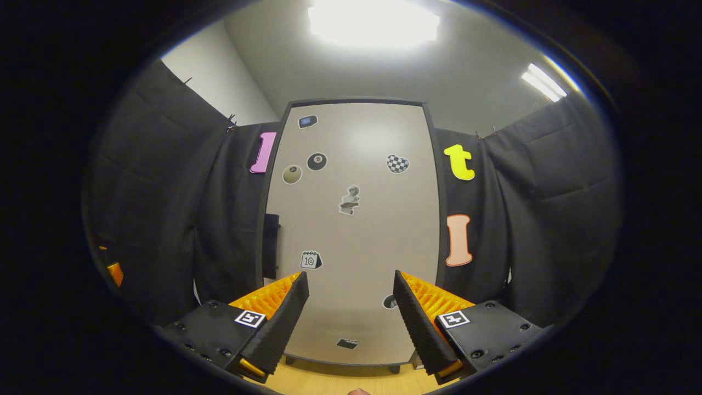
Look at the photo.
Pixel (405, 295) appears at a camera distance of 110 millimetres.
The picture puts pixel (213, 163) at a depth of 885 millimetres.
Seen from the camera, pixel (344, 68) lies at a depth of 1430 millimetres.
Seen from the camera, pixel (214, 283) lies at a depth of 672 millimetres.
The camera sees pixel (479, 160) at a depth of 858 millimetres.
